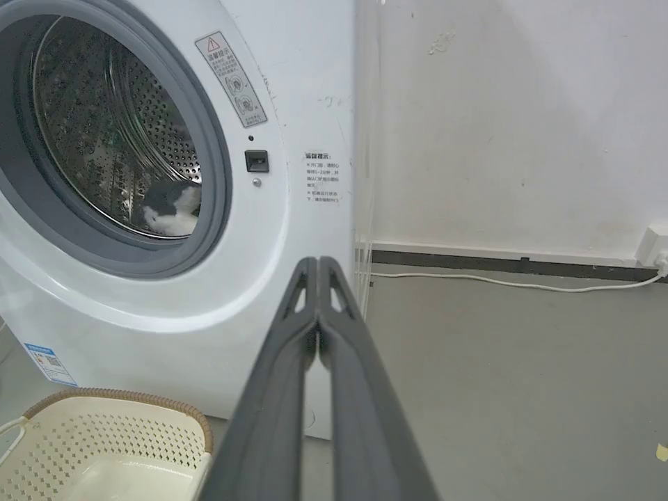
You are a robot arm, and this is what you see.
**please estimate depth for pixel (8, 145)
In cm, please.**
Roughly 39.6 centimetres

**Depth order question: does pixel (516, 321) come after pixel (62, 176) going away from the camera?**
Yes

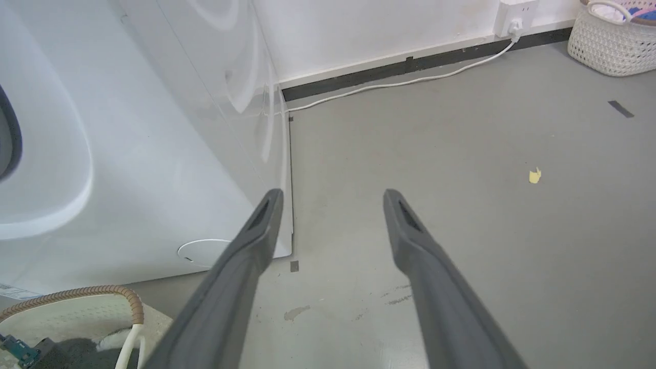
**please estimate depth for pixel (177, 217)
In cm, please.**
Roughly 31.9 centimetres

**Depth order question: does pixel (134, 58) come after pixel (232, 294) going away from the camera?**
Yes

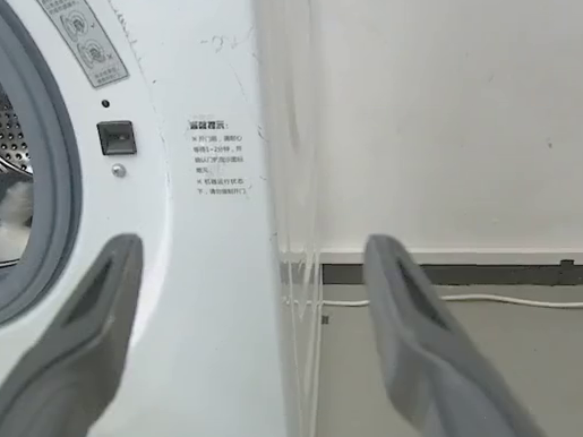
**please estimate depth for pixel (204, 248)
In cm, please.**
Roughly 34.8 centimetres

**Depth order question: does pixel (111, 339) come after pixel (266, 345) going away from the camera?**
No

